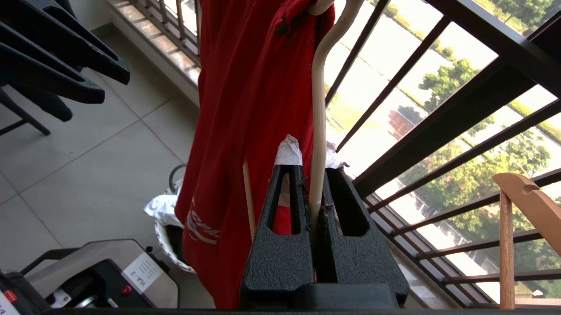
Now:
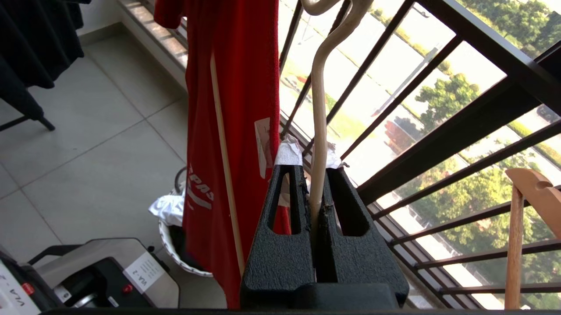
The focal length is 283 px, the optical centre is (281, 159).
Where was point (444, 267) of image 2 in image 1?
[447, 257]
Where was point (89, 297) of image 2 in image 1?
[89, 299]
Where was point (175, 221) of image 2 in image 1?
[171, 220]
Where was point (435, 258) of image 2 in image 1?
[437, 247]
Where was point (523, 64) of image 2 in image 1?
[515, 43]
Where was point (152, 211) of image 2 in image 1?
[147, 212]
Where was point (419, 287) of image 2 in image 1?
[422, 277]
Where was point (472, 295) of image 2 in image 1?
[477, 284]
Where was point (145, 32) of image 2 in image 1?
[135, 31]
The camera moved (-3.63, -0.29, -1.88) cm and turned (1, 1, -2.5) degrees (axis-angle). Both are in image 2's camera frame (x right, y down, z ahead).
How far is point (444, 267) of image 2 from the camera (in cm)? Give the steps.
Match in image 1: (447, 257)
Lens distortion: small
With the camera's turn undone = (447, 257) rotated by (-1, -1, 2.5) degrees = (437, 269)
Shift in x = 437 - 444 = -7 px, too small to triangulate
Estimated depth: about 98.8 cm
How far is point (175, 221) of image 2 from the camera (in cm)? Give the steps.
Match in image 1: (171, 220)
Lens distortion: small
With the camera's turn undone = (171, 220) rotated by (-1, -1, 2.5) degrees = (162, 221)
Shift in x = 162 - 175 = -13 px
Pixels from centre = 162 - 281 = -119 px
Depth = (focal length * move right - pixels from centre * move ahead) / shift = (283 * (-3.63) - (-119) * (-1.88)) / (-13) = (-1027.29 - 223.72) / (-13) = -1251.01 / (-13) = 96.2 cm
